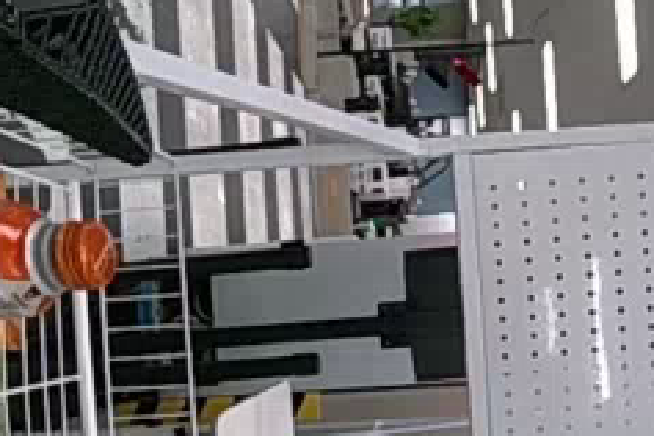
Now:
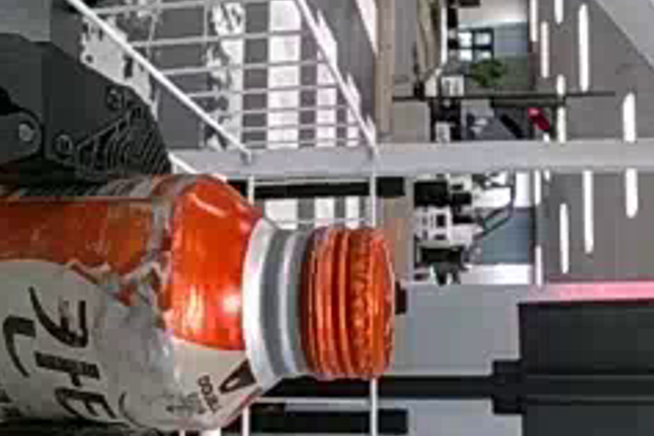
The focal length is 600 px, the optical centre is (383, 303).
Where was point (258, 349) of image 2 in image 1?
[37, 279]
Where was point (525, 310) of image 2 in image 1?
[412, 257]
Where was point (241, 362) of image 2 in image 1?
[31, 285]
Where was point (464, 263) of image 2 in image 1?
[405, 215]
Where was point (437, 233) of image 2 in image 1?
[374, 186]
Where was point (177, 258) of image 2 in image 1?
out of view
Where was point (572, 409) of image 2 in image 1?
[449, 339]
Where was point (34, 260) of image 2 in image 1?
out of view
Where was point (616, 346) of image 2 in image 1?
hidden
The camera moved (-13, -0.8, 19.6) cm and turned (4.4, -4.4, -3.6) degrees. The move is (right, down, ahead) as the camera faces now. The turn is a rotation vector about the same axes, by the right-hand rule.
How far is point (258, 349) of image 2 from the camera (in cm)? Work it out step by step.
Match in image 1: (37, 279)
Lens distortion: small
Corrected for the turn = (37, 279) rotated by (-4.4, 4.4, 3.6) degrees = (97, 306)
Shift in x = 97 - 258 = -161 px
Pixels from centre = 97 - 383 = -286 px
Depth = (focal length * move right - pixels from centre * move ahead) / shift = (600 * (-13) - (-286) * 19.6) / (-161) = (-7800 - (-5605.6)) / (-161) = -2194.4 / (-161) = 13.6 cm
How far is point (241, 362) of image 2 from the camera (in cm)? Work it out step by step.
Match in image 1: (31, 285)
Lens distortion: small
Corrected for the turn = (31, 285) rotated by (-4.4, 4.4, 3.6) degrees = (91, 311)
Shift in x = 91 - 241 = -150 px
Pixels from centre = 91 - 383 = -292 px
Depth = (focal length * move right - pixels from centre * move ahead) / shift = (600 * (-13) - (-292) * 19.6) / (-150) = (-7800 - (-5723.2)) / (-150) = -2076.8 / (-150) = 13.8 cm
